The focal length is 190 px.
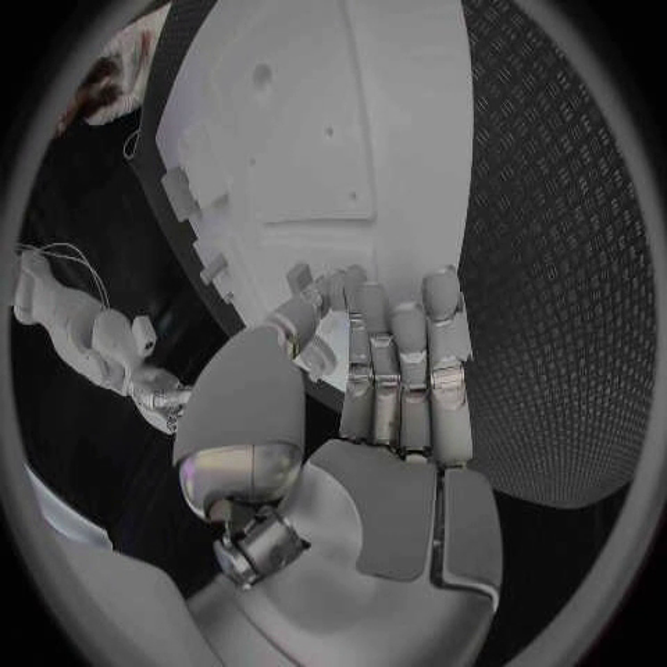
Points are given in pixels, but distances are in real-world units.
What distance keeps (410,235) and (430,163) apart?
0.034 metres

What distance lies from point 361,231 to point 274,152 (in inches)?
2.80

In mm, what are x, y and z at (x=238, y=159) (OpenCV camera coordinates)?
(-77, -112, 114)

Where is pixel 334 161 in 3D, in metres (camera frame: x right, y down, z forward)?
(0.000, -0.073, 0.084)

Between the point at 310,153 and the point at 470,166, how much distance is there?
0.271 ft

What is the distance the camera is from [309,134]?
0.079 meters

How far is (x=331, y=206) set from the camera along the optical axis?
0.333ft

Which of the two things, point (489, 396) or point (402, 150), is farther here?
point (489, 396)

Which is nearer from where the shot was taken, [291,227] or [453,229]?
[453,229]

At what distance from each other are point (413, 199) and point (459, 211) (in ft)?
0.080

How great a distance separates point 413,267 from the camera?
0.107m

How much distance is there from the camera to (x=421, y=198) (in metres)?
0.080

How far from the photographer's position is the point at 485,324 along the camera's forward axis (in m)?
0.101

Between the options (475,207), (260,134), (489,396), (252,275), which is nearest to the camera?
(475,207)

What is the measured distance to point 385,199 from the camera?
9.1 cm

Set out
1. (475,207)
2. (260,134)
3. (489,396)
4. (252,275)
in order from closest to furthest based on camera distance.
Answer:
(475,207)
(260,134)
(489,396)
(252,275)

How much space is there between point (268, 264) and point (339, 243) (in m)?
0.094

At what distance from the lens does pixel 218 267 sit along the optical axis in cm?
20.7

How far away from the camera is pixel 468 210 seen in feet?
0.239

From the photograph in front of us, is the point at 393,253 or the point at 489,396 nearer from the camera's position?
the point at 393,253

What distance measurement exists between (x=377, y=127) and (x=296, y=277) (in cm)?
9.5

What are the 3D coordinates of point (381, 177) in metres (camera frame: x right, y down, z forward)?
(0.025, -0.066, 0.084)

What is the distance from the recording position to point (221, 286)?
28.2cm
